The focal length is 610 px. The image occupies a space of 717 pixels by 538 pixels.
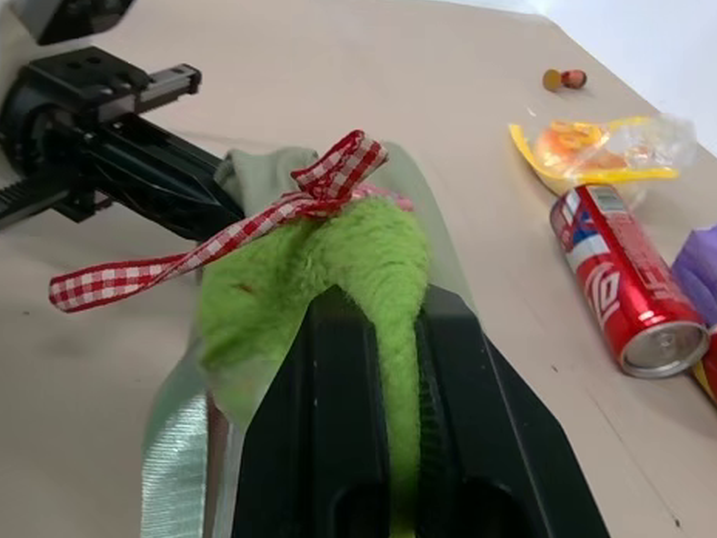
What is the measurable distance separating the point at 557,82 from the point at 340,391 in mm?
722

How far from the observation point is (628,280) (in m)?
0.393

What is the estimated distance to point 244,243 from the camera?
11.3 centimetres

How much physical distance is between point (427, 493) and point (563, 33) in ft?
3.059

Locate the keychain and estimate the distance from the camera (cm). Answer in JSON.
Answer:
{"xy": [328, 275], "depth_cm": 9.5}

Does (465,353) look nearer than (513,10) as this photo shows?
Yes

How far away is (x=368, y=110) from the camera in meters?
0.551

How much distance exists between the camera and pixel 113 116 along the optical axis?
22.5 centimetres

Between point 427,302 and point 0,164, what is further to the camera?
point 0,164

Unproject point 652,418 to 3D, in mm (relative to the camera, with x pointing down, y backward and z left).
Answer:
(88, -378, -175)

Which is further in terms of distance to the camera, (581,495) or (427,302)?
(427,302)

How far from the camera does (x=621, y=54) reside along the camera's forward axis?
31.50 inches

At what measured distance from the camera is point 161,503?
8.39 inches

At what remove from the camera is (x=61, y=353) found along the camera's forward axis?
292mm

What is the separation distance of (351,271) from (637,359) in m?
0.352

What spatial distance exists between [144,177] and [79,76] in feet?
0.158

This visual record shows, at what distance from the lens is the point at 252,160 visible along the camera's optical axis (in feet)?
0.576

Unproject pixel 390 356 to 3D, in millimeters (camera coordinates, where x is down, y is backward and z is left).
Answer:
(10, -74, -4)
